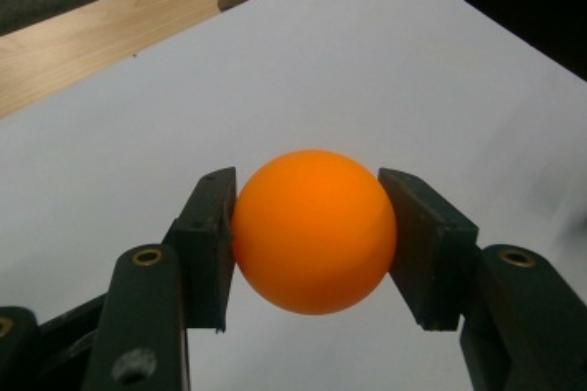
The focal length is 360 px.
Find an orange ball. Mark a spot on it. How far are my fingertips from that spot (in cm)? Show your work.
Where the fingertips would meet: at (302, 199), depth ≈ 11.2 cm
Orange ball: at (312, 220), depth ≈ 8.0 cm
Ahead = object depth − fingertip depth = 8.0 − 11.2 = -3.2 cm
Right of the fingertips ≈ -0.1 cm
Down from the fingertips ≈ 0.4 cm
Straight-line distance = √(ahead² + right² + down²) = √((-3.2)² + (-0.1)² + 0.4²) = 3.2 cm
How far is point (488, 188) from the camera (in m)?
0.325
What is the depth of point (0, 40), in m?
0.324
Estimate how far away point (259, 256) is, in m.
0.084
